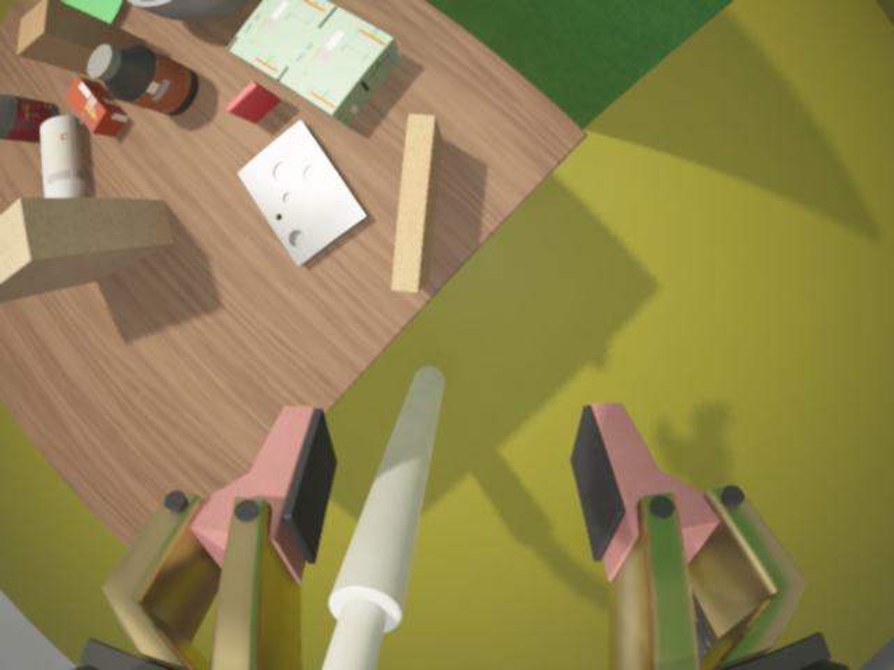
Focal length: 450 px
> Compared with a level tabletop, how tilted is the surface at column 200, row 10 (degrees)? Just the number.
81
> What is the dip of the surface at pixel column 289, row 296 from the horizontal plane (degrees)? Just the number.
0
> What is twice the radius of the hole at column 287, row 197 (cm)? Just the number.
1.0
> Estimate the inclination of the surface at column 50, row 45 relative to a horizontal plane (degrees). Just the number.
90
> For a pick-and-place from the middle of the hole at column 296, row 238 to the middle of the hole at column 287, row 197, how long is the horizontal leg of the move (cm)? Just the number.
3.7
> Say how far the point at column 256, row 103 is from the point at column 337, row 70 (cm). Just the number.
8.3
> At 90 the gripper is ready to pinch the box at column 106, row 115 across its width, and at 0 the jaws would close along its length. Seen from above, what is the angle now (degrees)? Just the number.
46
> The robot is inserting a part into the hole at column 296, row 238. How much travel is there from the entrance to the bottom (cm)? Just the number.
0.9
